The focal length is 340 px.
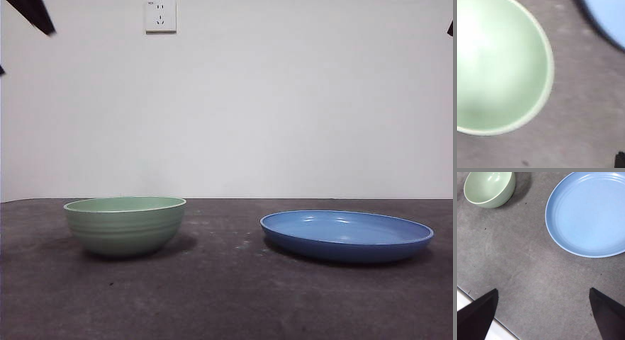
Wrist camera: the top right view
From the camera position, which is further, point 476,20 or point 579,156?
point 579,156

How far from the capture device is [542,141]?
13.83 inches

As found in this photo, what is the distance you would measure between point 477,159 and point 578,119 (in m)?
0.12

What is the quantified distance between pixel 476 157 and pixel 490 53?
10.6 cm

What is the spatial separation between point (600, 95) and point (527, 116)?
12.9 centimetres

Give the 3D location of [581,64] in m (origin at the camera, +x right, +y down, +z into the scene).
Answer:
(0.046, -0.023, 0.399)

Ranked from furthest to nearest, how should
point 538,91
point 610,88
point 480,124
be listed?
point 610,88, point 538,91, point 480,124

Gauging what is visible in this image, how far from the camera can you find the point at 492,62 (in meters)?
0.35

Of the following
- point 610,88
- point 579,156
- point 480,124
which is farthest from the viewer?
point 610,88

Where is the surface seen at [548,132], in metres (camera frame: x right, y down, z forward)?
(0.008, 0.051, 0.357)

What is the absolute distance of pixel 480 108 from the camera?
315 millimetres

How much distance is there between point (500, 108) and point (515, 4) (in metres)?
0.10

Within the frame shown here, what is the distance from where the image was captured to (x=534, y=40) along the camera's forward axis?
330 millimetres

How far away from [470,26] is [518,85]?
0.254 ft

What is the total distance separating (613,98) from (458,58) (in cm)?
18.3

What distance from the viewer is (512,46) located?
341 millimetres

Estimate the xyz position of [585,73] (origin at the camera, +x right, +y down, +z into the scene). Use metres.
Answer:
(0.051, -0.013, 0.397)

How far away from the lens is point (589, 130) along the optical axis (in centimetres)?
37.7

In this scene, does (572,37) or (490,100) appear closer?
(490,100)

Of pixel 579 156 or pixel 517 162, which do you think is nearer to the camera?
pixel 517 162

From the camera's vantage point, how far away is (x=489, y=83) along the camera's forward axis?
1.108ft

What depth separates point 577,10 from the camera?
0.42 m

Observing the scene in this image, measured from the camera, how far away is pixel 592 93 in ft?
1.29
